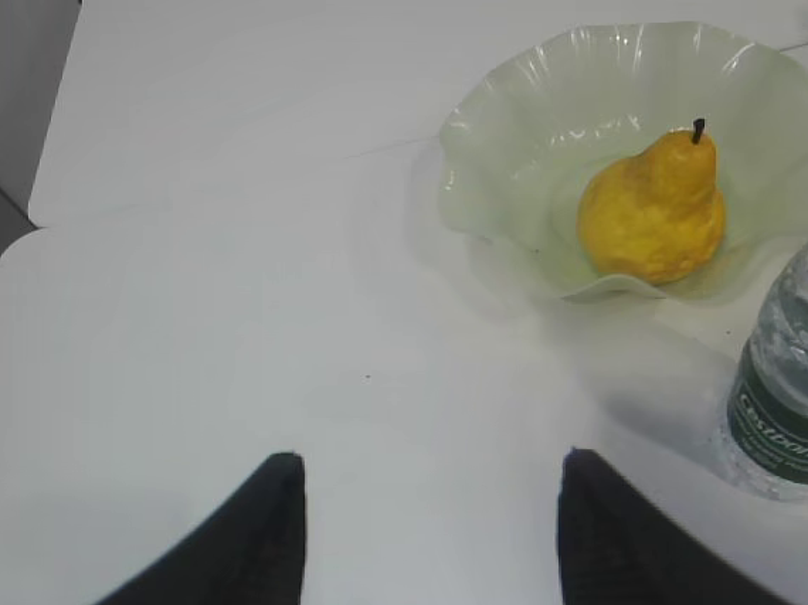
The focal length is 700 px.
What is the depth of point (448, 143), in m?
0.42
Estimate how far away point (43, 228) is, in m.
0.52
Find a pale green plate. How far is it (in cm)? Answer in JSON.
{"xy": [588, 98], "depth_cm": 45.8}
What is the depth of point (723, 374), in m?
0.35
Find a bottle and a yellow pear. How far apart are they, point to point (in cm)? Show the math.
Bottle: at (795, 424), depth ≈ 25.5 cm
Yellow pear: at (651, 213), depth ≈ 34.4 cm
Gap across the image ≈ 9.3 cm
Depth gap = 34.4 - 25.5 = 8.9 cm
Total distance = sqrt(gap across the image^2 + depth gap^2) = sqrt(9.3^2 + 8.9^2) = 12.9 cm
